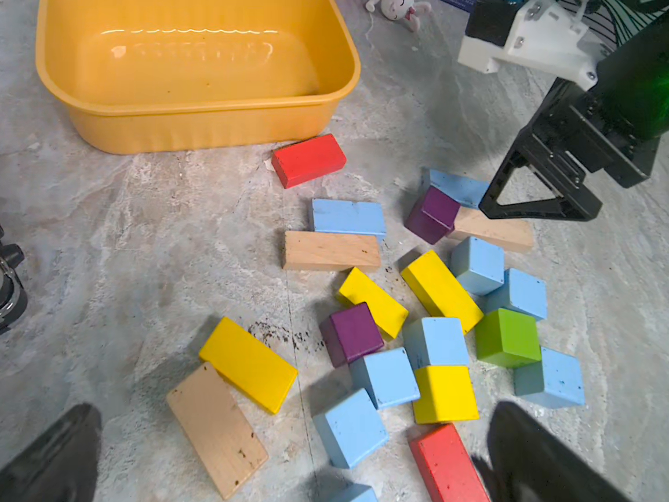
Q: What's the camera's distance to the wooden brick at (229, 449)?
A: 21.1 centimeters
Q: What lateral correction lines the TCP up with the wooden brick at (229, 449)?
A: 3.5 centimeters left
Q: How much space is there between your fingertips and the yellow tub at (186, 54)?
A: 35.3 centimeters
